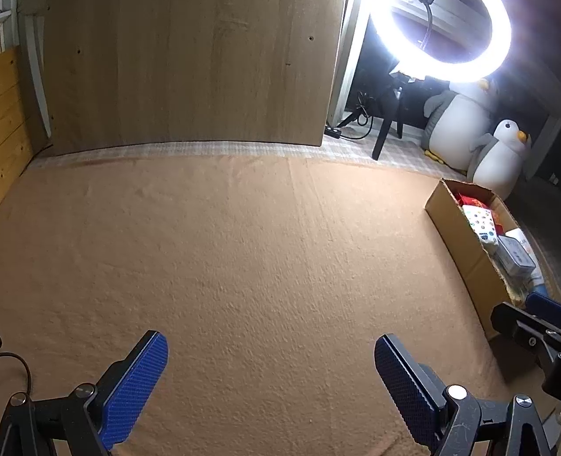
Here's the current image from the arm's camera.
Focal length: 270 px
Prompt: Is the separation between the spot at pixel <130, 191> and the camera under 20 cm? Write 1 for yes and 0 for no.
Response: 0

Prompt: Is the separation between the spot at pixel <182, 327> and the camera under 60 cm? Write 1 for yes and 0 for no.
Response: 1

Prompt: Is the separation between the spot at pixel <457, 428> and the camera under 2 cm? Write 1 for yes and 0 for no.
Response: 0

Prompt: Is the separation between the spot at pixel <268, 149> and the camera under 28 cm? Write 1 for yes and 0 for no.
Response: 0

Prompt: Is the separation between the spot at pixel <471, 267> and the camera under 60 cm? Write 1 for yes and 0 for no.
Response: 1

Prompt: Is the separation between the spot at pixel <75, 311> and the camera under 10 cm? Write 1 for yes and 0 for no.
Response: 0

